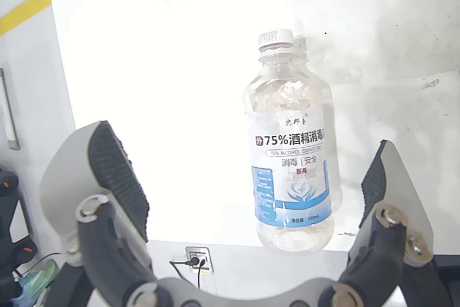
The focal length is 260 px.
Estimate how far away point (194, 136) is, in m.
0.292
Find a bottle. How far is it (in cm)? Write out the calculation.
Pixel: (288, 104)
Endpoints: (280, 28), (303, 251)
Span in pixels = sqrt((303 - 280)^2 + (251 - 28)^2) = 224 px
Actual span: about 17.4 cm
Depth = focal length * actual span / span in pixels = 260 * 17.4 / 224 = 20.2 cm
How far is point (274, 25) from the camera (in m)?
0.242
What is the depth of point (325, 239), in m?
0.206
